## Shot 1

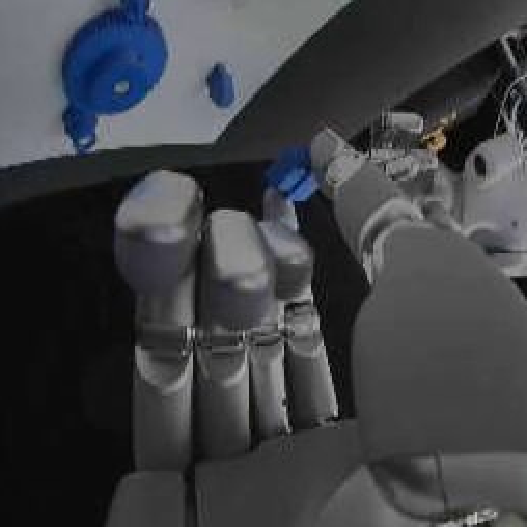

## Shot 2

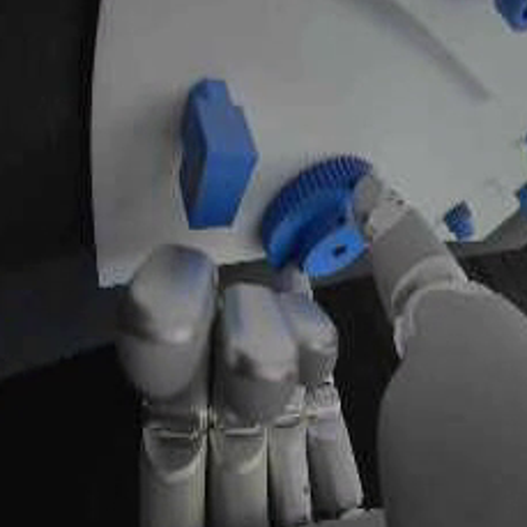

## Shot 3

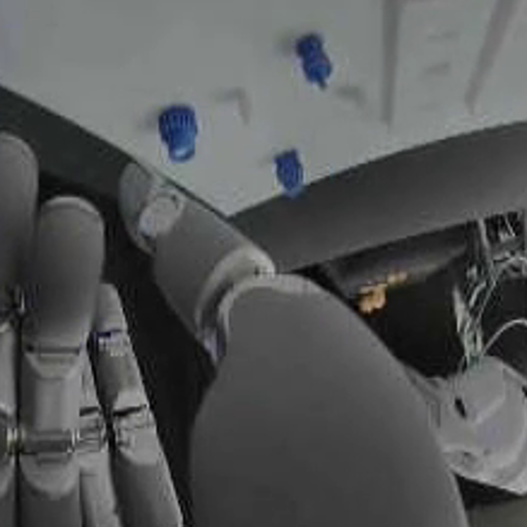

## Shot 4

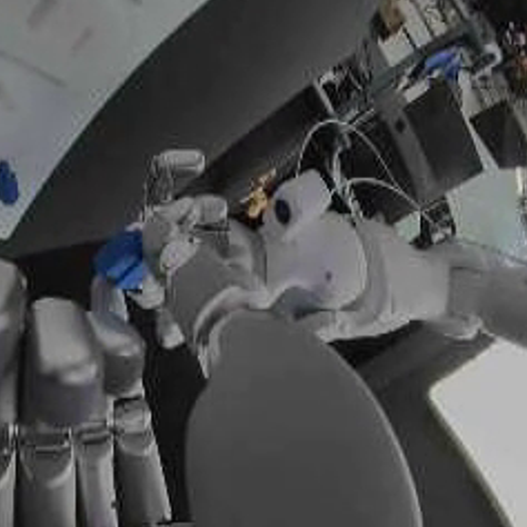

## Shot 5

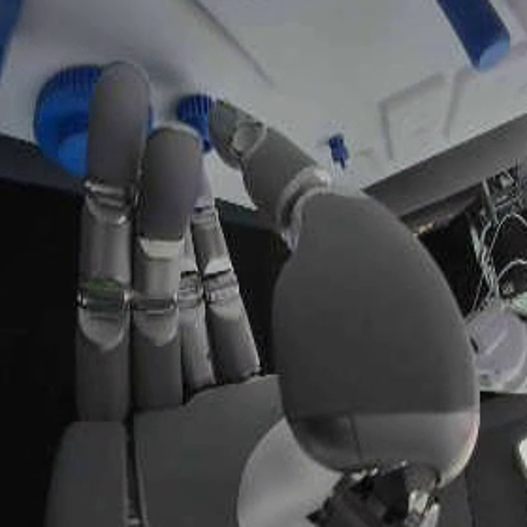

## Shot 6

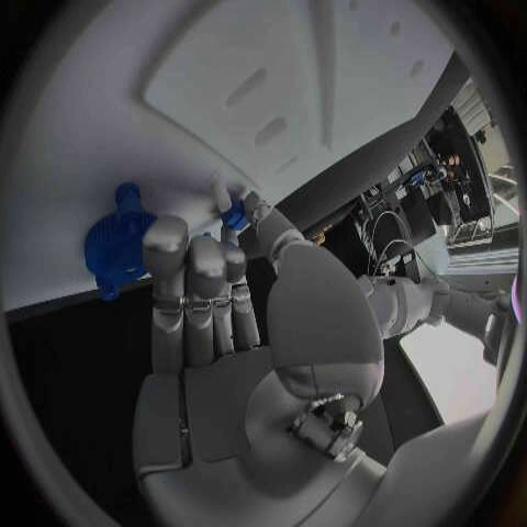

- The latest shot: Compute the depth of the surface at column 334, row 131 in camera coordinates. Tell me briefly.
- Somewhere near 9.1 cm.
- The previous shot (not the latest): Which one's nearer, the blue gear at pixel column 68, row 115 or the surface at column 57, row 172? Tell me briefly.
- The blue gear at pixel column 68, row 115 is closest.
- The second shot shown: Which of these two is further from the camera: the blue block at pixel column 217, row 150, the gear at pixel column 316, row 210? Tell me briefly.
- The gear is the farther one.
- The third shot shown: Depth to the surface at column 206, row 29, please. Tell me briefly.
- Depth: 13.3 cm.
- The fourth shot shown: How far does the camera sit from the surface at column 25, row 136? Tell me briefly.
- About 17.2 cm from the camera.
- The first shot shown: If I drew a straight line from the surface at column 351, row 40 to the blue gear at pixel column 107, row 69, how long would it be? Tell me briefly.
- About 24.0 cm apart.
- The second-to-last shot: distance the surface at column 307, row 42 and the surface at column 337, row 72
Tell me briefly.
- The distance is about 3.0 cm.
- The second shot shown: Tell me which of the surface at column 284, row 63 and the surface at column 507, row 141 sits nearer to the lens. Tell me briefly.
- Going with the surface at column 284, row 63.
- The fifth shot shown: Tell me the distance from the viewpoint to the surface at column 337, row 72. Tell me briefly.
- 11.8 cm or so.
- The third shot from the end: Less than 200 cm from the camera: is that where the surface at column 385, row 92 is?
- yep
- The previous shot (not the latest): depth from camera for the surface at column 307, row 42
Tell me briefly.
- That's 9.5 cm.
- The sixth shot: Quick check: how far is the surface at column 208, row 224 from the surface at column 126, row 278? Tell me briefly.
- roughly 8.3 cm
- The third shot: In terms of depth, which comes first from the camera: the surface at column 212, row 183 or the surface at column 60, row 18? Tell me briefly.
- The nearer one is the surface at column 60, row 18.
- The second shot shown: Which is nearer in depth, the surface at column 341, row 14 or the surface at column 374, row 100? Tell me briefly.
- the surface at column 341, row 14
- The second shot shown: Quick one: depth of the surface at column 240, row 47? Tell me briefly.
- It's 7.7 cm away.
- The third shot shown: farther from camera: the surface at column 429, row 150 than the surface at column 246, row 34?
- yep
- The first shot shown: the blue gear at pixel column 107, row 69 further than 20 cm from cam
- nope
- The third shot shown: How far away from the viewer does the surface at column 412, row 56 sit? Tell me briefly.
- Estimated at 16.6 cm.
